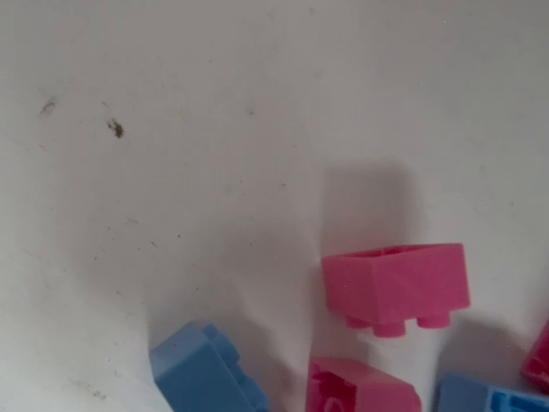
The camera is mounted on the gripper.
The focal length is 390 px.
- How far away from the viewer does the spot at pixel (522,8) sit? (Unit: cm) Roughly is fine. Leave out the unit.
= 20
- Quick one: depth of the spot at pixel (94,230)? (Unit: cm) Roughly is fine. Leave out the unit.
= 13
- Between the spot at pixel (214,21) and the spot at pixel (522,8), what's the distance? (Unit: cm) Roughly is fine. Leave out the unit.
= 13
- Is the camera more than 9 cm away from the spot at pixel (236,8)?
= Yes
